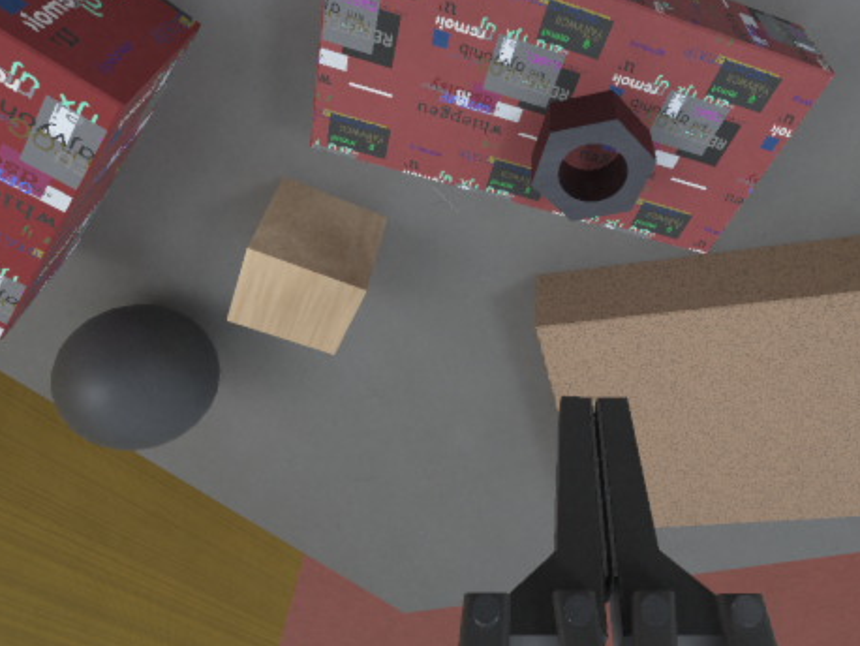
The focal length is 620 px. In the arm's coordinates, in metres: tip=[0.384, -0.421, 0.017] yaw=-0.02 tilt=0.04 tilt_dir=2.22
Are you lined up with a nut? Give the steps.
Nut: at (599, 183)
Where the gripper would land: (578, 208)
Gap right in the image ≈ 0.007 m
Gap up in the image ≈ 0.003 m
Image right, in the arm's axes = (cos(yaw), sin(yaw)) = (cos(-0.02), sin(-0.02)) = (1.000, -0.020)
Image up, in the arm's axes = (-sin(yaw), cos(yaw)) = (0.020, 1.000)
Move = gap right * image right + gap up * image up = 0.007 * (1.000, -0.020) + 0.003 * (0.020, 1.000) = (0.007, 0.003) m
New position = tip + move = (0.384, -0.421) + (0.007, 0.003) = (0.391, -0.418) m
Distance to move = sqrt(0.007^2 + 0.003^2) = 0.008 m
Lined up (within 0.02 m)? 0.008 < 0.02, so yes
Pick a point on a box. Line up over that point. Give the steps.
Box: at (528, 34)
Where the gripper would land: (578, 208)
Gap right in the image ≈ -0.016 m
Gap up in the image ≈ 0.046 m
Image right, in the arm's axes = (cos(yaw), sin(yaw)) = (cos(-0.02), sin(-0.02)) = (1.000, -0.020)
Image up, in the arm's axes = (-sin(yaw), cos(yaw)) = (0.020, 1.000)
Move = gap right * image right + gap up * image up = -0.016 * (1.000, -0.020) + 0.046 * (0.020, 1.000) = (-0.015, 0.046) m
New position = tip + move = (0.384, -0.421) + (-0.015, 0.046) = (0.369, -0.375) m
Distance to move = sqrt((-0.015)^2 + 0.046^2) = 0.048 m
Lined up before the move (within 0.02 m)? 0.048 >= 0.02, so no
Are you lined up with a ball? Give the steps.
Ball: at (134, 378)
Where the gripper would land: (578, 208)
Gap right in the image ≈ -0.177 m
Gap up in the image ≈ -0.094 m
Image right, in the arm's axes = (cos(yaw), sin(yaw)) = (cos(-0.02), sin(-0.02)) = (1.000, -0.020)
Image up, in the arm's axes = (-sin(yaw), cos(yaw)) = (0.020, 1.000)
Move = gap right * image right + gap up * image up = -0.177 * (1.000, -0.020) + (-0.094) * (0.020, 1.000) = (-0.179, -0.090) m
New position = tip + move = (0.384, -0.421) + (-0.179, -0.090) = (0.205, -0.511) m
Distance to move = sqrt((-0.179)^2 + (-0.090)^2) = 0.200 m
Lined up (within 0.02 m)? 0.200 >= 0.02, so no
